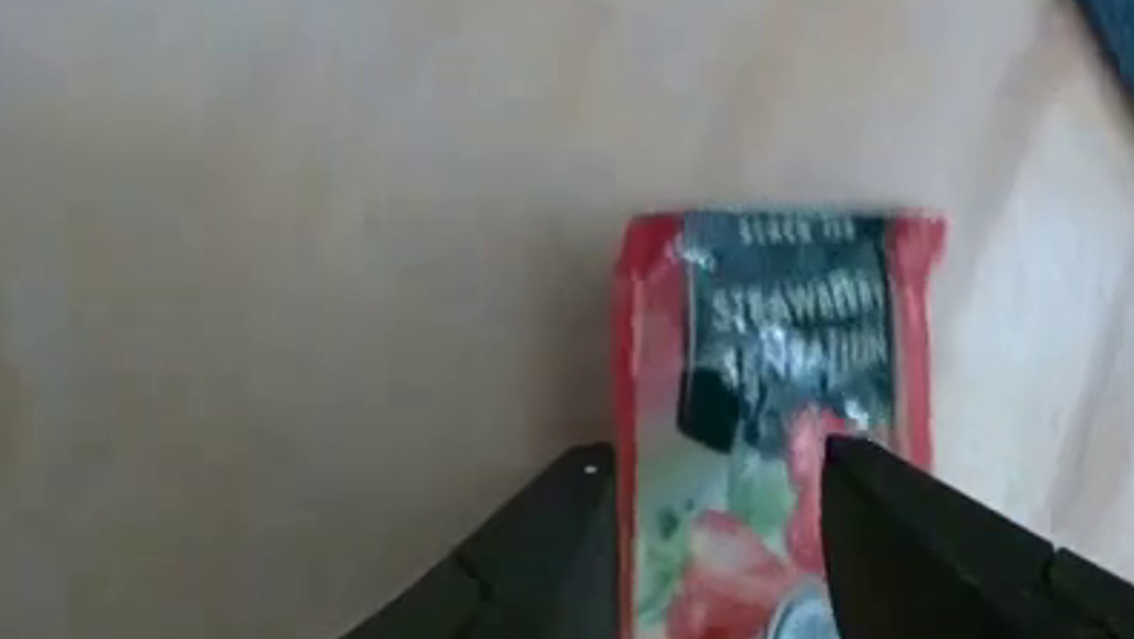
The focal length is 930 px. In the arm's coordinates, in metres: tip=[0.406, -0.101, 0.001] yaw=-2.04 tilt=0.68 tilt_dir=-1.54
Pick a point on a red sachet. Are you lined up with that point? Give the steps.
Red sachet: pixel (771, 302)
Where the gripper would land if it went straight down: (708, 462)
Offset right in the image ≈ 0.005 m
Offset up in the image ≈ 0.018 m
Image right, in the arm's axes = (cos(yaw), sin(yaw)) = (cos(-2.04), sin(-2.04)) = (-0.452, -0.892)
Image up, in the arm's axes = (-sin(yaw), cos(yaw)) = (0.892, -0.452)
Move = offset right × image right + offset up × image up = 0.005 × (-0.452, -0.892) + 0.018 × (0.892, -0.452) = (0.014, -0.013) m
Target = tip + move = (0.406, -0.101) + (0.014, -0.013) = (0.420, -0.114) m
Distance to move = √(0.014² + (-0.013)²) = 0.019 m
Lined up (within 0.02 m)? 0.019 < 0.02, so yes
